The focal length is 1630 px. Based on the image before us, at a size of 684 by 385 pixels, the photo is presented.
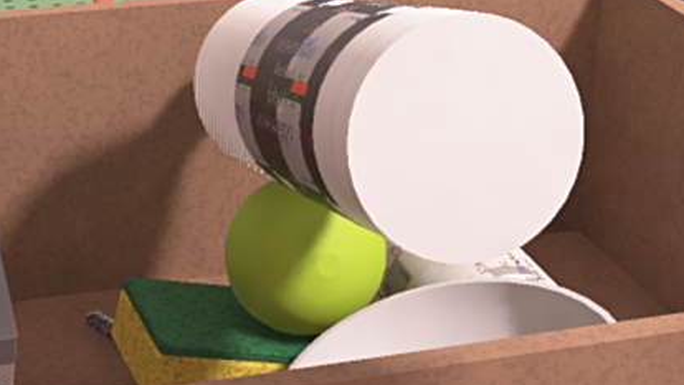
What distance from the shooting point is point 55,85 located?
86.2 cm

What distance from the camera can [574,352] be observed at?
547 millimetres

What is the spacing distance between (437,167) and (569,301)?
19.0cm

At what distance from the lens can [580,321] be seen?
736 mm

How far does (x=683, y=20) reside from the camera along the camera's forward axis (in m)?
0.870

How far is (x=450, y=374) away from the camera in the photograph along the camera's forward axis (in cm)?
53.4

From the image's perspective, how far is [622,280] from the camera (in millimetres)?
955

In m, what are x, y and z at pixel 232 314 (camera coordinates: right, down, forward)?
(-0.054, 0.060, 0.803)

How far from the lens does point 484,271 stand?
2.605 feet

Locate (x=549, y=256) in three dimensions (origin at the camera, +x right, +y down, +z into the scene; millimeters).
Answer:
(123, 38, 979)

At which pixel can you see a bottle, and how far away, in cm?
(397, 116), 56.3 cm

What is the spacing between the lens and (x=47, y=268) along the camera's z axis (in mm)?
904

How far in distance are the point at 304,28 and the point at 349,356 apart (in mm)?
180
